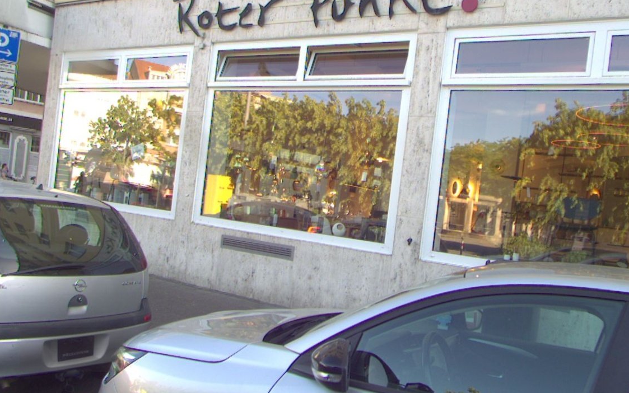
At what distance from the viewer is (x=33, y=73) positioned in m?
13.1

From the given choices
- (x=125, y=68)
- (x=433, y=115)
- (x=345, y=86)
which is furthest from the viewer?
(x=125, y=68)

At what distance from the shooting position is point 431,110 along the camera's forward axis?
21.1ft

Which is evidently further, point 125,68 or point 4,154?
point 4,154

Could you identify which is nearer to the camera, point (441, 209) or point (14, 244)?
point (14, 244)

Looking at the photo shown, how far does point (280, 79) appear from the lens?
768cm

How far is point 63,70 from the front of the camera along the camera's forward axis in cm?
1021

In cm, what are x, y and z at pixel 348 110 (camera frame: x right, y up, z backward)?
(89, 221, -1474)

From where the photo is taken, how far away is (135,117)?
11689 mm

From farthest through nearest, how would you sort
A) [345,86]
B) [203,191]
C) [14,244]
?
1. [203,191]
2. [345,86]
3. [14,244]

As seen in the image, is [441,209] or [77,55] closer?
[441,209]

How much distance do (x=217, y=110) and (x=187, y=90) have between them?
1.82 feet

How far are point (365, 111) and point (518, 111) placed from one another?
3.27 metres

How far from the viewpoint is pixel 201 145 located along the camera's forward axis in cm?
828

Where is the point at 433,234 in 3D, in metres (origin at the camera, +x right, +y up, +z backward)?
(1.38, -0.43, -6.37)

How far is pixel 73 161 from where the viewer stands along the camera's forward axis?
1049 centimetres

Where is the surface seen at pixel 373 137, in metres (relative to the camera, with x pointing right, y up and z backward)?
(1.38, 1.31, -12.94)

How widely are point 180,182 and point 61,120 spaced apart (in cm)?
324

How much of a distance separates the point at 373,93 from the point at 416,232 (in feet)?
6.03

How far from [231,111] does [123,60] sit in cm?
220

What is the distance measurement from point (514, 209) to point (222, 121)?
6.33 meters

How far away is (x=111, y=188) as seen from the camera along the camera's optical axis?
11309 mm

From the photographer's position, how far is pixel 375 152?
1312 centimetres
